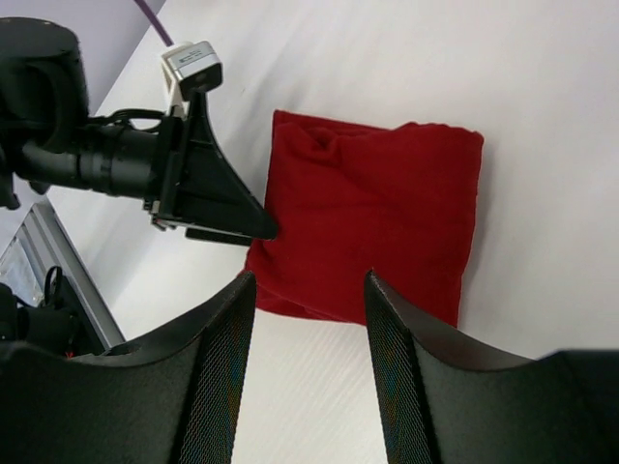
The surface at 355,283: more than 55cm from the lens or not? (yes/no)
No
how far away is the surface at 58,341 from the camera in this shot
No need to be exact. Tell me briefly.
Estimated at 46cm.
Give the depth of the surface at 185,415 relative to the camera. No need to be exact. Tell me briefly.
Roughly 7cm.
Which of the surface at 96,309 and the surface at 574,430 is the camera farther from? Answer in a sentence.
It would be the surface at 96,309.
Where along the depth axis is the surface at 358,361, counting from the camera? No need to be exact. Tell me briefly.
29cm, roughly.
